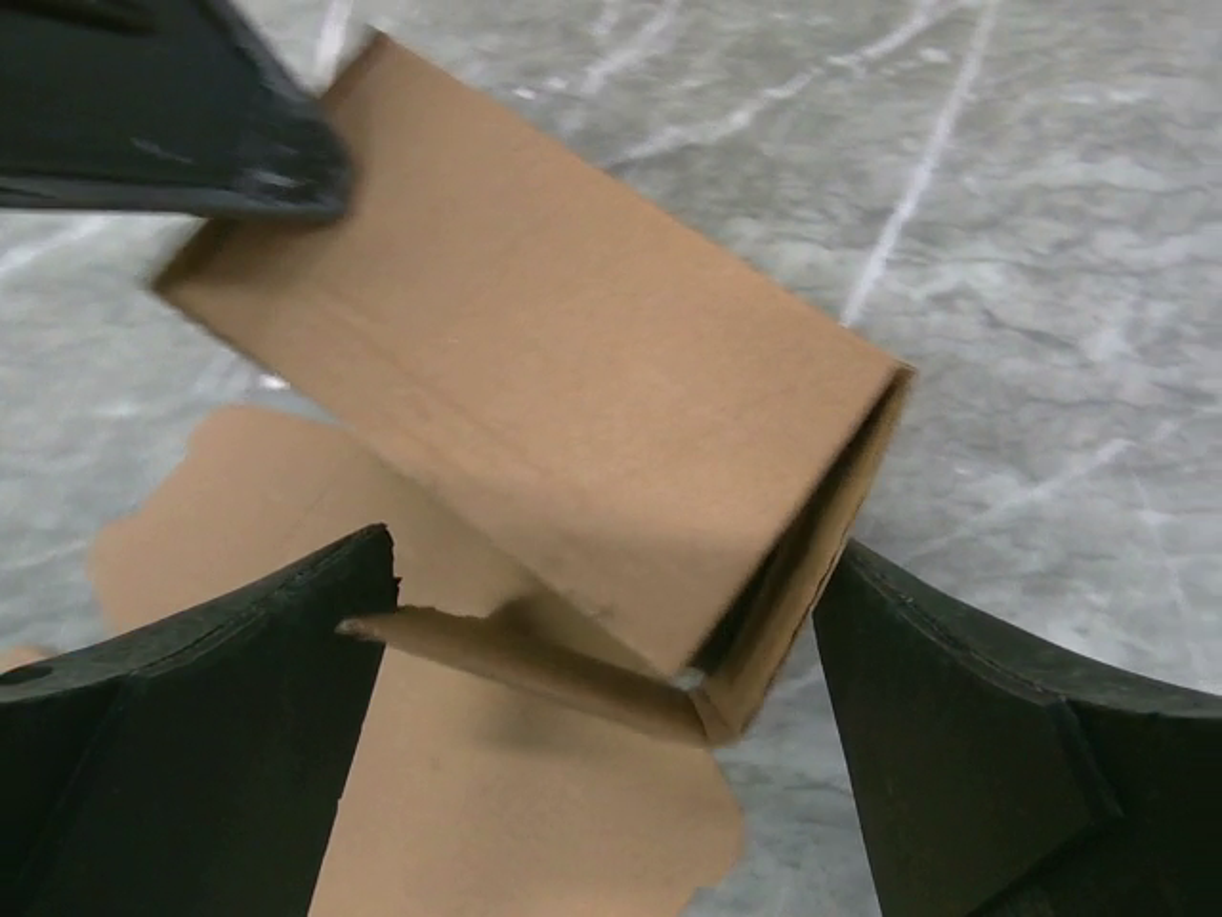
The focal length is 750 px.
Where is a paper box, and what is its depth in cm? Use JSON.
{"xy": [625, 409], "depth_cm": 11.7}
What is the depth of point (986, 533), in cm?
20.5
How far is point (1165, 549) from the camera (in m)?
0.201
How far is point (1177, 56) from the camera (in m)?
0.235
